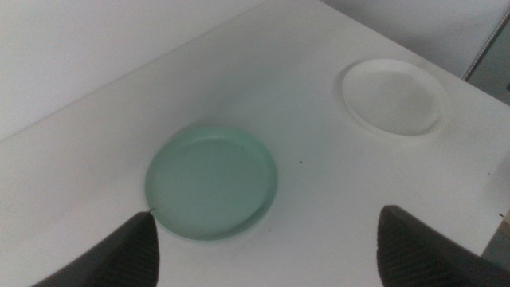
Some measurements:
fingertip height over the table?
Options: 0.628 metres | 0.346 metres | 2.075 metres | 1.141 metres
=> 0.346 metres
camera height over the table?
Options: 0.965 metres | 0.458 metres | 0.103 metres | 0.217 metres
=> 0.458 metres
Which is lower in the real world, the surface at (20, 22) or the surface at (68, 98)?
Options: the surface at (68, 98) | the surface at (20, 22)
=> the surface at (68, 98)
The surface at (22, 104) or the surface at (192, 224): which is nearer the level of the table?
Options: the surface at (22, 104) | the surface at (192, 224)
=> the surface at (192, 224)
